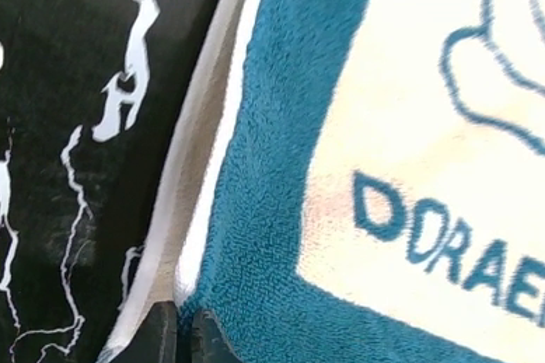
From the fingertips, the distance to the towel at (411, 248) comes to 0.10 m.
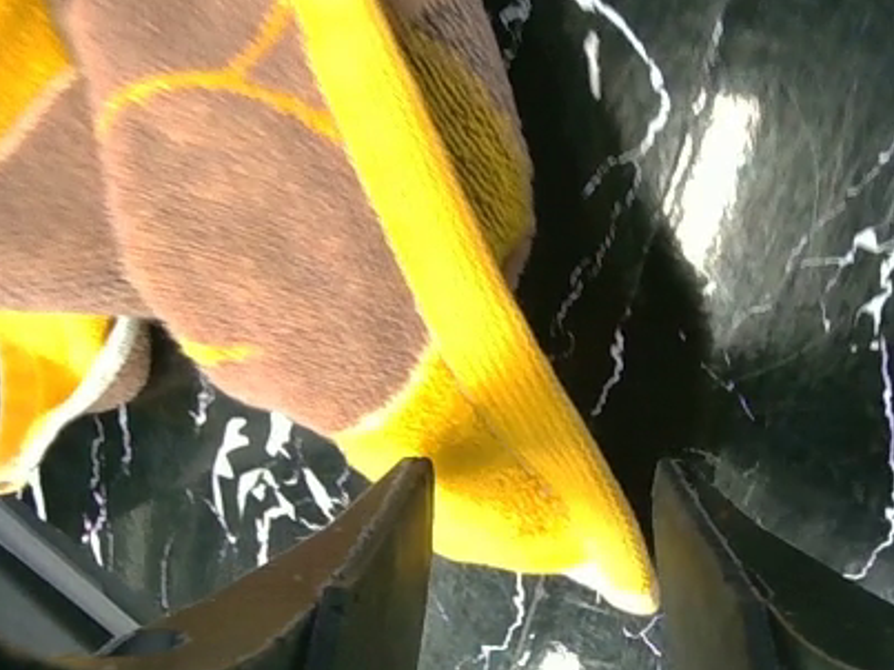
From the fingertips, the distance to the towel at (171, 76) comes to 0.09 m.
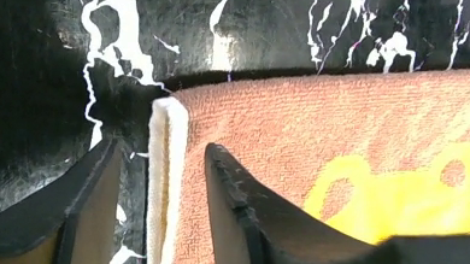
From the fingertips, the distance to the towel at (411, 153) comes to 0.14 m.
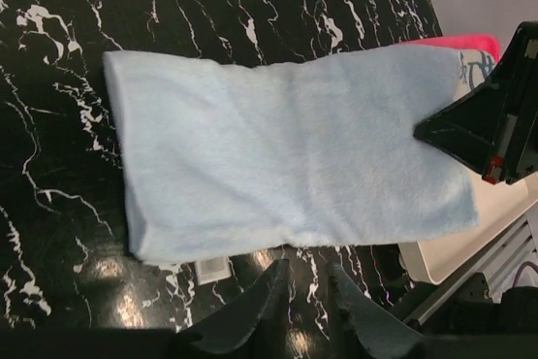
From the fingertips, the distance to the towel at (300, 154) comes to 0.22 m.
